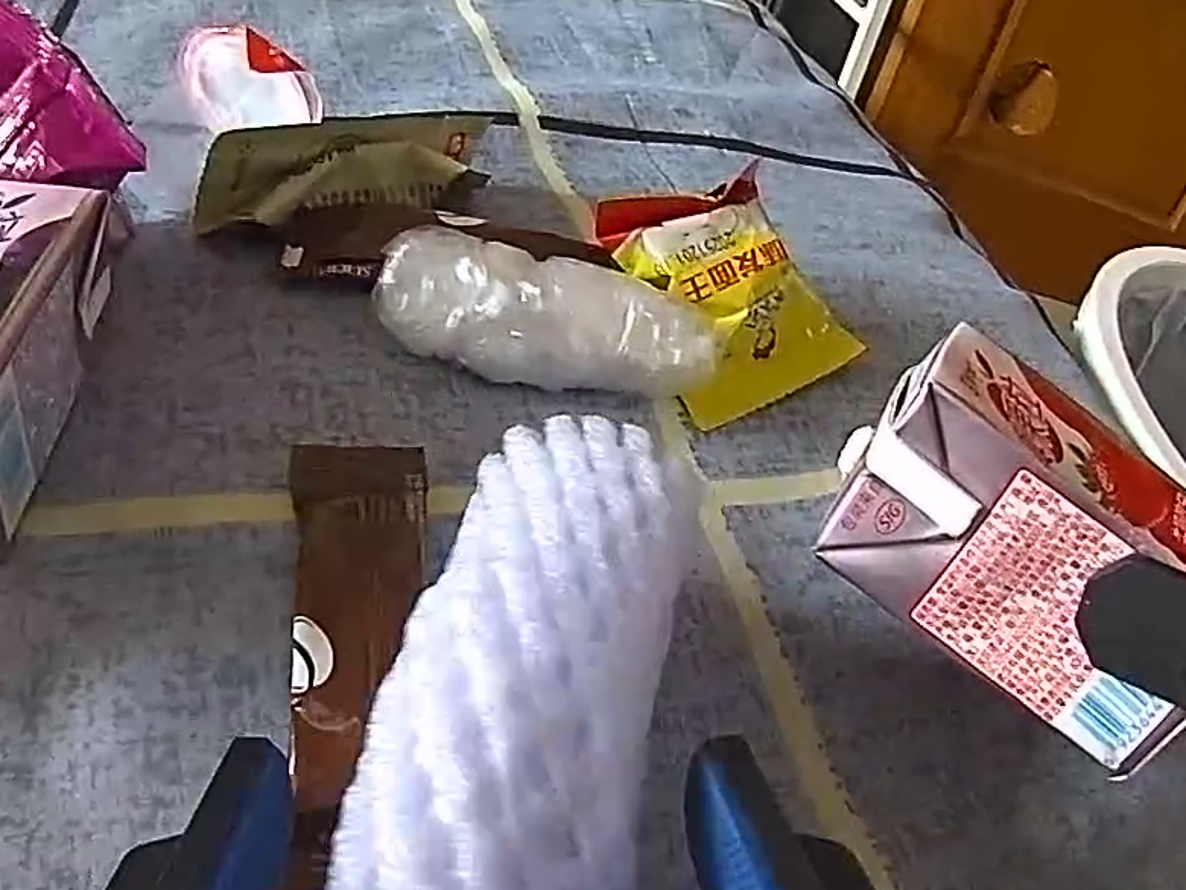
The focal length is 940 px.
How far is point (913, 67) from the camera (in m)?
1.09
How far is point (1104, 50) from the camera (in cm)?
102.5
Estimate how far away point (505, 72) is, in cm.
31.6
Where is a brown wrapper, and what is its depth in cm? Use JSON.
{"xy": [358, 496], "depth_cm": 17.4}
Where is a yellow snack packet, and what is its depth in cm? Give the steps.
Position in the image: (721, 256)
Endpoints: (697, 212), (782, 396)
Span in the image = sqrt((782 - 697)^2 + (396 - 212)^2) = 203 px
Real span ≈ 4.8 cm
Distance = focal length * real span / span in the image = 940 * 4.8 / 203 = 22.2 cm
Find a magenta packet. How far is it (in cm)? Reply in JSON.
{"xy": [37, 119], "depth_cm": 17.3}
